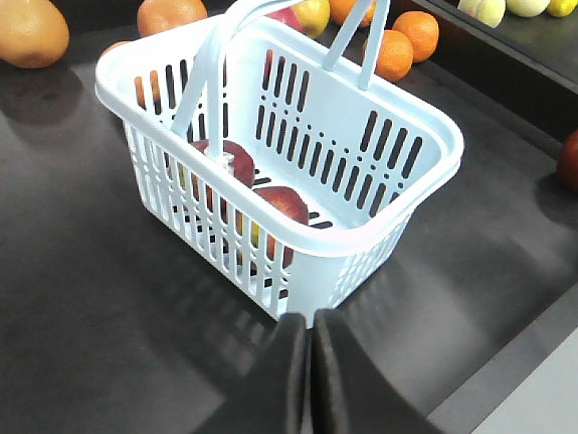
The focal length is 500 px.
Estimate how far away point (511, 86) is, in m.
0.725
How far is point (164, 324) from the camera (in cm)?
41.4
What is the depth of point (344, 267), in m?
0.359
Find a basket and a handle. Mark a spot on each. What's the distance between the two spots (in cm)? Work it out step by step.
Basket: pixel (327, 130), depth: about 49.3 cm
Handle: pixel (231, 25), depth: about 28.3 cm
Gap in the image plane: about 6.4 cm
Depth gap = 49.3 - 28.3 = 21.0 cm
Total distance = sqrt(gap in the image plane^2 + depth gap^2) = sqrt(6.4^2 + 21.0^2) = 22.0 cm
